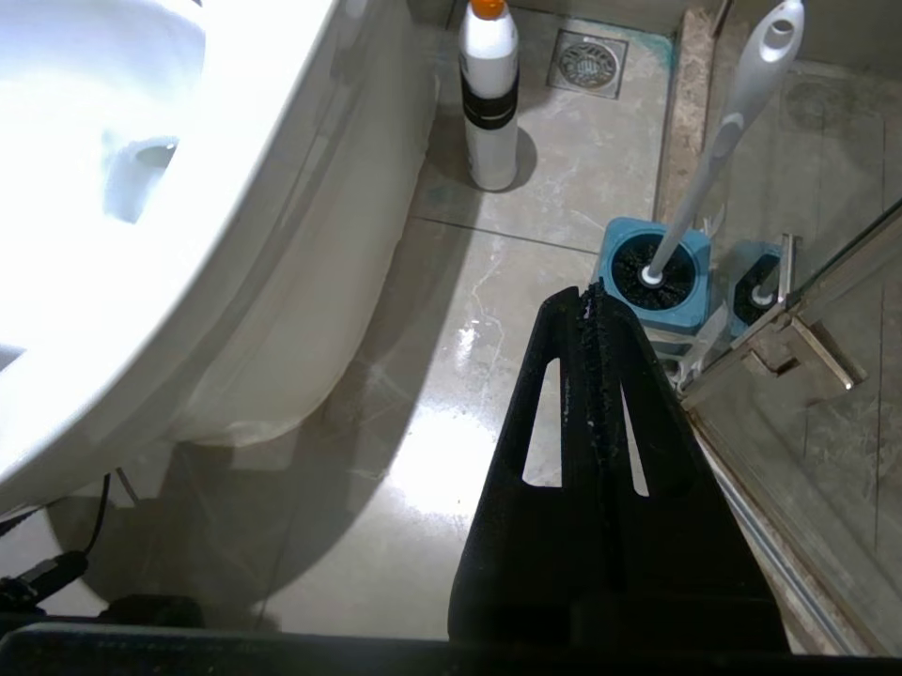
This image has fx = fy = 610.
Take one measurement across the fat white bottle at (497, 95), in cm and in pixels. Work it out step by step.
Physical size ≈ 5.2 cm
Endpoints: (462, 95), (517, 95)
Size in the image = 517 - 462 = 55 px
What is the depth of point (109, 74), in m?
0.473
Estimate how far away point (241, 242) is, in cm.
31.3
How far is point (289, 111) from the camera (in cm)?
31.9
